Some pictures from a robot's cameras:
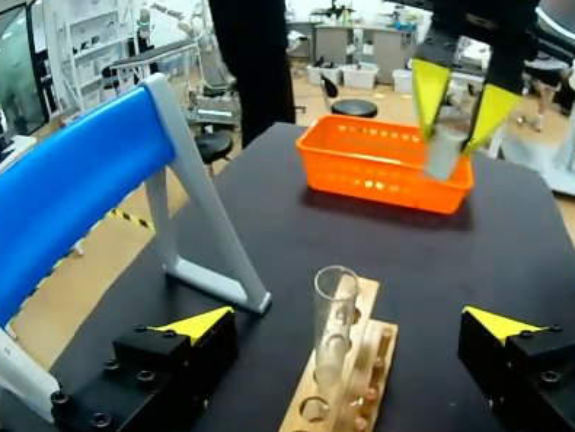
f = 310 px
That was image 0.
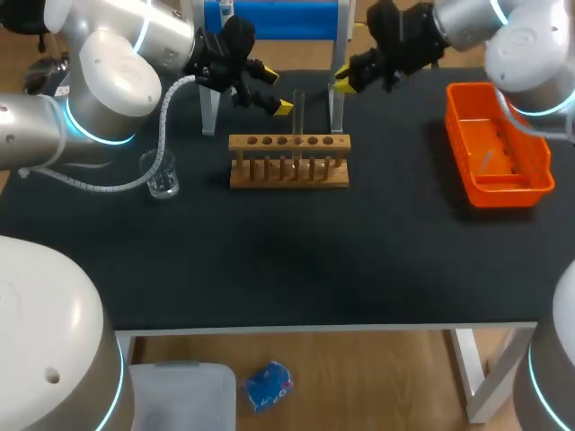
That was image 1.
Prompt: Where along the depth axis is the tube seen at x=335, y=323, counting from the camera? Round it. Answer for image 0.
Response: ~15 centimetres

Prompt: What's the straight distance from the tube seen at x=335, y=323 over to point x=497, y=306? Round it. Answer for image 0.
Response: ~30 centimetres

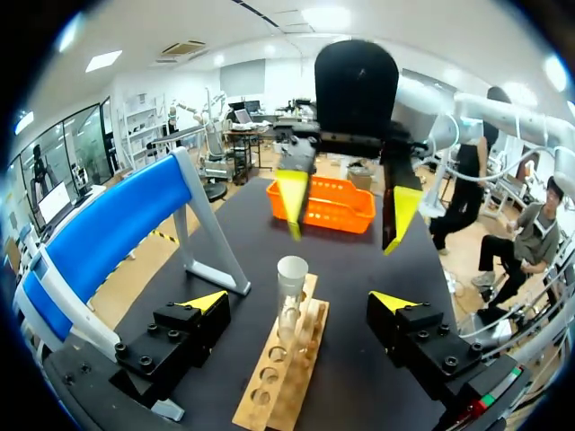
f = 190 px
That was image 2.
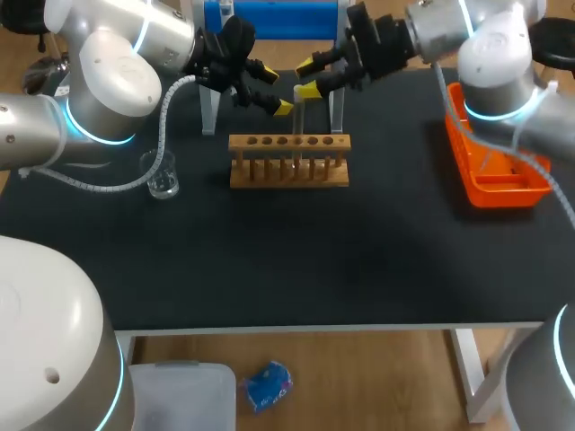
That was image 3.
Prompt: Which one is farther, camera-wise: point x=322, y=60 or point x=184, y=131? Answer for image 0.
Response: point x=322, y=60

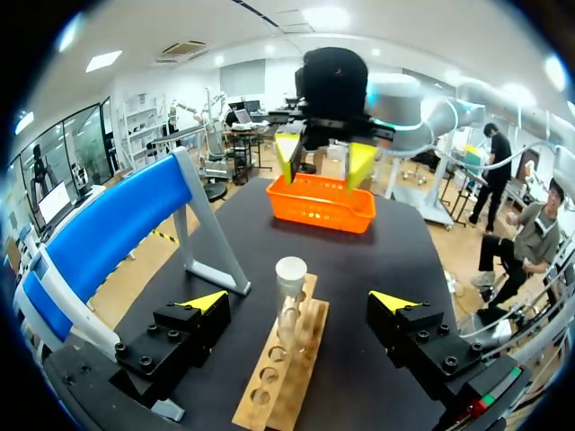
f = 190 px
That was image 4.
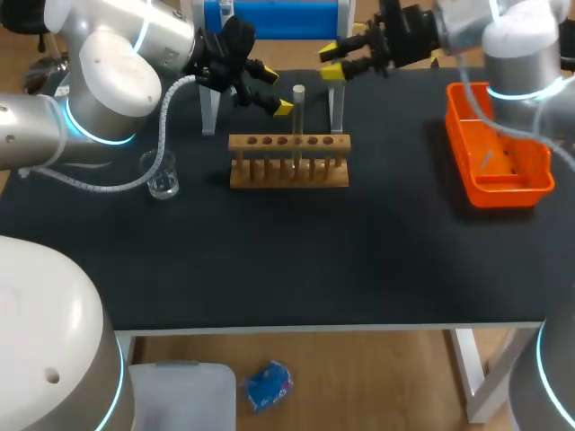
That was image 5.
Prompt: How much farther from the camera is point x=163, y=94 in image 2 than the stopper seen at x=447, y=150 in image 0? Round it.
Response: 278 centimetres

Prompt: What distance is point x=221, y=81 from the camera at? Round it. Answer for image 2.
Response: ~444 centimetres

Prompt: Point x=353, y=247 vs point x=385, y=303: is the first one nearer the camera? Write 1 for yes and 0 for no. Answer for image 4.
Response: 0

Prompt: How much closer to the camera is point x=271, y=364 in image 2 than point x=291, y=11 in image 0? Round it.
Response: 449 centimetres

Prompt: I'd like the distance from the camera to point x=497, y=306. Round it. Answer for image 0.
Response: ~32 centimetres

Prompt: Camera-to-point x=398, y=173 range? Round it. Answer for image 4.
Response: ~323 centimetres

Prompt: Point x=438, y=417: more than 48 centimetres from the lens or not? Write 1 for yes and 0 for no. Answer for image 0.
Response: 0

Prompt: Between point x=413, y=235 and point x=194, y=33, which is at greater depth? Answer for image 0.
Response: point x=194, y=33

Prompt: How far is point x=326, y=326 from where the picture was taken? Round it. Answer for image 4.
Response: ~30 centimetres

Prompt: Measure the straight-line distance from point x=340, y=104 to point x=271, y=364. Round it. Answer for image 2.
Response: ~27 centimetres

